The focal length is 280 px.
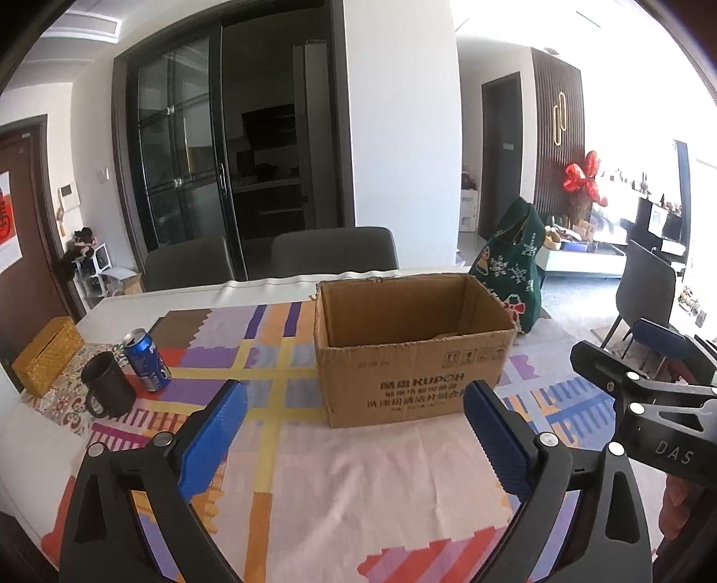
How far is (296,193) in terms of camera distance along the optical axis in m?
3.195

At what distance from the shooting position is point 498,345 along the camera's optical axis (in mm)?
286

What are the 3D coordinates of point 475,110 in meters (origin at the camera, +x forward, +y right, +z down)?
(2.736, 1.603, -2.596)

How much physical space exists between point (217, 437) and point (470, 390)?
103mm

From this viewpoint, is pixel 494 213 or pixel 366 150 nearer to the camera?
pixel 366 150

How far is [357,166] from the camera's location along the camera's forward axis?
1.301 metres

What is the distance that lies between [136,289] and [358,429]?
190.2 cm

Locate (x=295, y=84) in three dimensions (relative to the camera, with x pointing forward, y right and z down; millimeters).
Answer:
(1238, -357, -1322)

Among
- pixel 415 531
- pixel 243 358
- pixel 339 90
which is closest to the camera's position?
pixel 415 531

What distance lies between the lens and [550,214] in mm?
2117

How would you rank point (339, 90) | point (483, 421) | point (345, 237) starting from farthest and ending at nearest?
point (339, 90) → point (345, 237) → point (483, 421)

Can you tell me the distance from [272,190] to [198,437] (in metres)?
3.558

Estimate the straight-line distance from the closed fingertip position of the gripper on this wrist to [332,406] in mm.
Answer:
214

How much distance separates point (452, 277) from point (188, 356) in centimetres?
52.3

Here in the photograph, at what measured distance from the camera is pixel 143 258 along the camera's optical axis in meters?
1.524

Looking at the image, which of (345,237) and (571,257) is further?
(571,257)

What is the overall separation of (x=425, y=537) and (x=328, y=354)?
23.5cm

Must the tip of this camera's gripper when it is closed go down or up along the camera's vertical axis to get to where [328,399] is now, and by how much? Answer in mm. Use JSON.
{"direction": "down", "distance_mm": 78}

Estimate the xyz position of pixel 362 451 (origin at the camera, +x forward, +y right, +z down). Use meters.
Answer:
(0.321, 0.009, 0.190)

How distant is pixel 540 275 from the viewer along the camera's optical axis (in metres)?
2.120

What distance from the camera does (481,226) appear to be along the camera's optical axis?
3.444 metres

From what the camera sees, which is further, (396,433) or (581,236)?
(581,236)

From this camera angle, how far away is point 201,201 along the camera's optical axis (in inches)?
57.51

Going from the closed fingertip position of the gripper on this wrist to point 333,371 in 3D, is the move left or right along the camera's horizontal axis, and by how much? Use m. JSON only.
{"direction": "left", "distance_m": 0.023}

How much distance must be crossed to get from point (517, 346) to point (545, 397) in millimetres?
133

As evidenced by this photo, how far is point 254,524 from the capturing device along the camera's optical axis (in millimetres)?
228

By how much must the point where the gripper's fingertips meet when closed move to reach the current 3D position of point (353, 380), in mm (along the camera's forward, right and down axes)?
(166, -2, 48)
